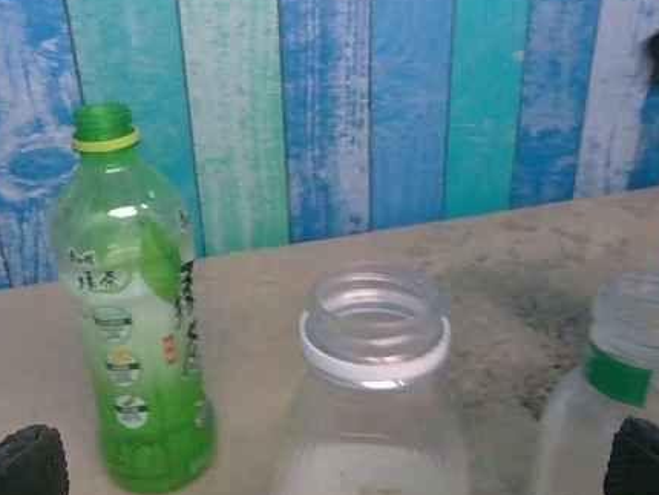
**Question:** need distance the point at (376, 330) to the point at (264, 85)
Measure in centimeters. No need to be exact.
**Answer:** 48 centimetres

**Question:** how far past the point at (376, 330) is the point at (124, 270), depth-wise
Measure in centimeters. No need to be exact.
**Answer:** 12 centimetres

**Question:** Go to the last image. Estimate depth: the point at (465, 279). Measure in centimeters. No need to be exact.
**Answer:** 57 centimetres

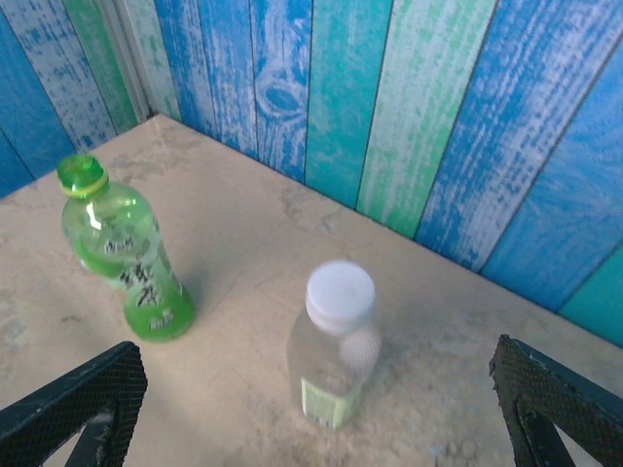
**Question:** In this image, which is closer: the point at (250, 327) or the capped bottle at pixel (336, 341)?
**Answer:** the capped bottle at pixel (336, 341)

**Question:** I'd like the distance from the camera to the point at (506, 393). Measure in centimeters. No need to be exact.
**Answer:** 9 centimetres

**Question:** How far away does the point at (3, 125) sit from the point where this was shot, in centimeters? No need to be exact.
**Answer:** 56 centimetres

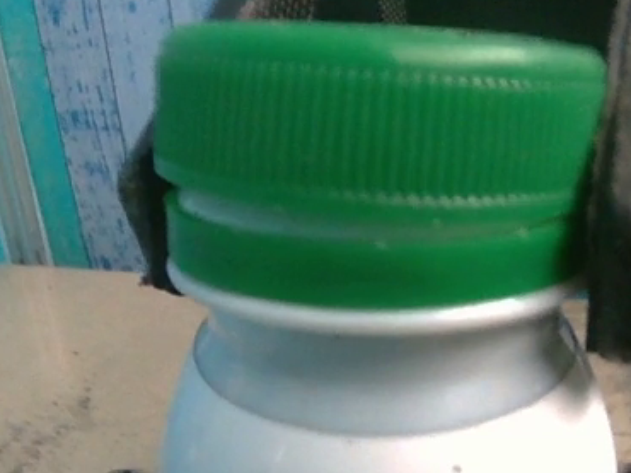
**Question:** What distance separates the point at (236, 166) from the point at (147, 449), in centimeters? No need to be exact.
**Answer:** 44 centimetres

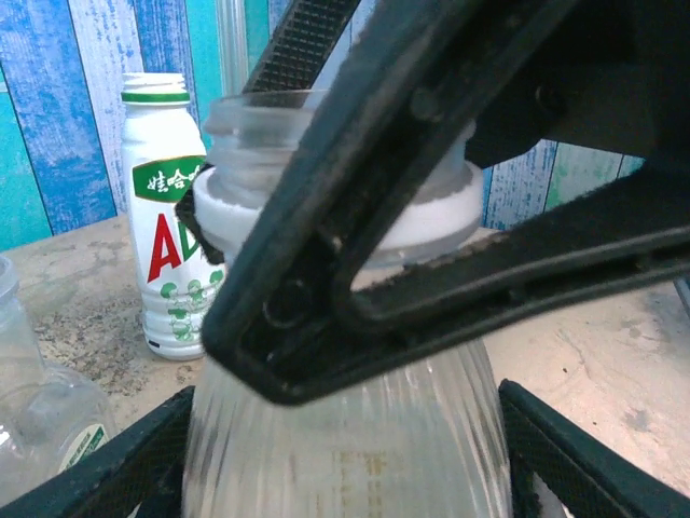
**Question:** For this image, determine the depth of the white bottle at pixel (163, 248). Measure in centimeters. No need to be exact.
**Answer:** 28 centimetres

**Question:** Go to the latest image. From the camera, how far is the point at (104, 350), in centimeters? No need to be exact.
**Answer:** 33 centimetres

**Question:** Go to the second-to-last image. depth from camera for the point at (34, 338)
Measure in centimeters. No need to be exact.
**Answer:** 62 centimetres

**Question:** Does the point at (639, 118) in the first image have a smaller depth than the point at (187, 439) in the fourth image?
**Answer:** nope

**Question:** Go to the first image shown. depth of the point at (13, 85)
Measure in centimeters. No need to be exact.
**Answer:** 52 centimetres

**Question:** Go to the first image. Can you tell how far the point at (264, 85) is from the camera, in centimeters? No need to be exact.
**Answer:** 59 centimetres

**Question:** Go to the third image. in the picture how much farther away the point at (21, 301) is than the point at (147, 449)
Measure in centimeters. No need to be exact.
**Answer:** 25 centimetres

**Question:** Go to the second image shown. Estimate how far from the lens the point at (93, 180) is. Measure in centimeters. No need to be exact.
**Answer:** 26 centimetres

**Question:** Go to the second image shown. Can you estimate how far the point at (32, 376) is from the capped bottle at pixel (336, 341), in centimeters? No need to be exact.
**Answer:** 34 centimetres

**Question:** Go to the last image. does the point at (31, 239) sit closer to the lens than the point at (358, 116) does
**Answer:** nope

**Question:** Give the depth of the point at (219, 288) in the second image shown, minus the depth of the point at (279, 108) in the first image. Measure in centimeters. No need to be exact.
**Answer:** -16 centimetres

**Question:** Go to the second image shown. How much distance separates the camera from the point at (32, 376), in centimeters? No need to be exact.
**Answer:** 38 centimetres

